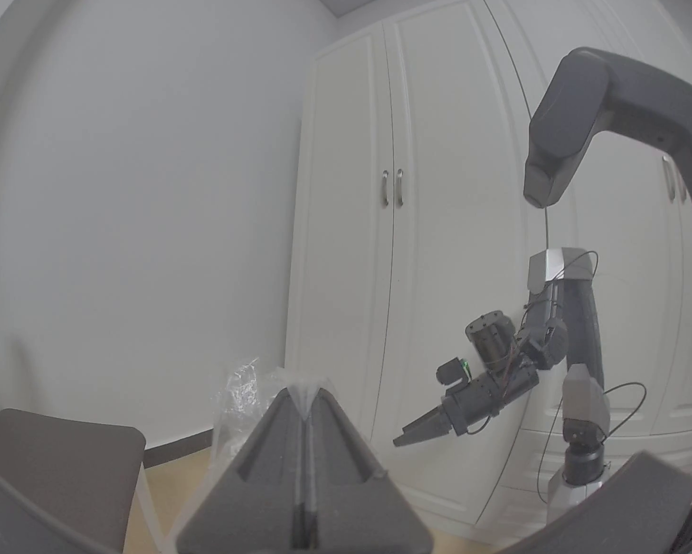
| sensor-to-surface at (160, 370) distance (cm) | 66.7 |
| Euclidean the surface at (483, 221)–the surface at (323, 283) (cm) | 51.9 |
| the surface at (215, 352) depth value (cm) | 85.9 |
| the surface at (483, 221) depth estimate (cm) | 58.0 |
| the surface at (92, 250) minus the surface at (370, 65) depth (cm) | -25.8 |
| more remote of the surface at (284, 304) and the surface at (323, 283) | surface at (284, 304) |
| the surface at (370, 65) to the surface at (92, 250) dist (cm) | 112.3 |
